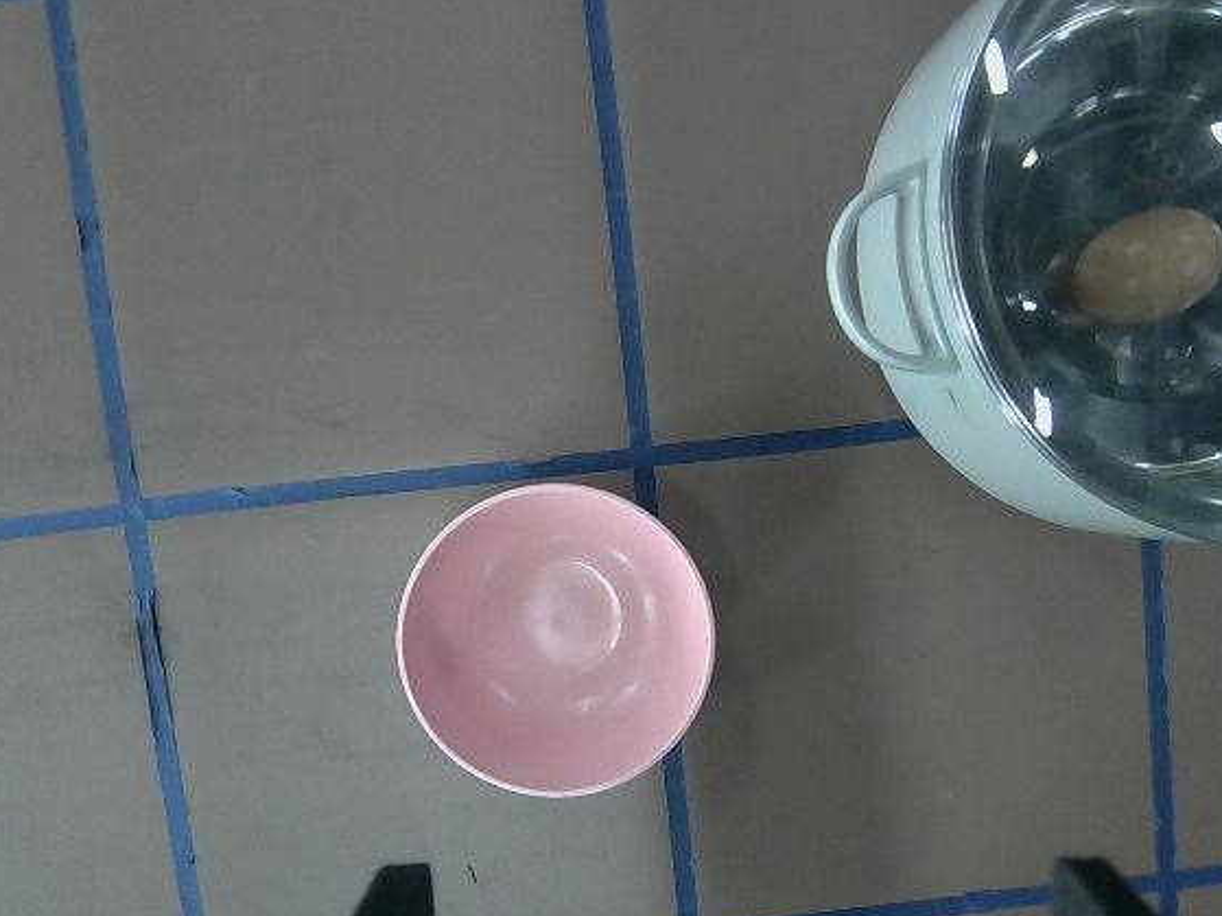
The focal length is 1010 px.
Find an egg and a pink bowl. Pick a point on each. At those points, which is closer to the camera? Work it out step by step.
Egg: pixel (1155, 265), depth ≈ 39.9 cm
Pink bowl: pixel (556, 621), depth ≈ 47.1 cm
Depths: 39.9 < 47.1
Closer to the camera: egg
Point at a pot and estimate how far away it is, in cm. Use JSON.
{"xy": [1096, 224], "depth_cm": 42.7}
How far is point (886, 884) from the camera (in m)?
0.497
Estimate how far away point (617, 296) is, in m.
0.467
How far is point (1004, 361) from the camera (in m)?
0.344
